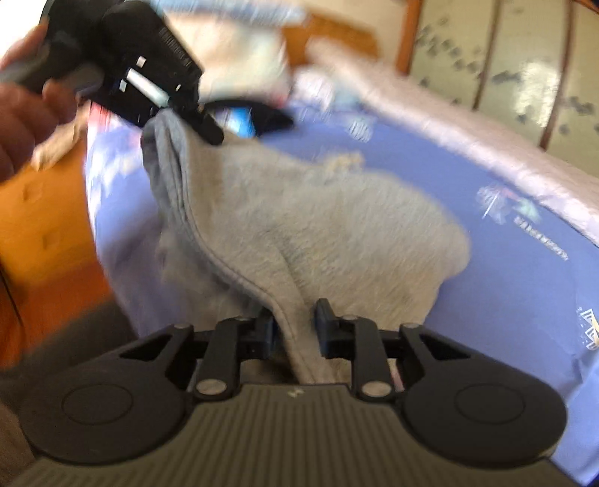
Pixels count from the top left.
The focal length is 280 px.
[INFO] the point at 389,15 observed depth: 1523 mm.
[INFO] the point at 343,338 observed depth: 88 mm.
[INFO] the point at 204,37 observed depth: 605 mm.
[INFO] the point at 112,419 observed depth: 38 mm.
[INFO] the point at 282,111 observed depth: 609 mm.
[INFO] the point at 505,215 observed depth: 481 mm.
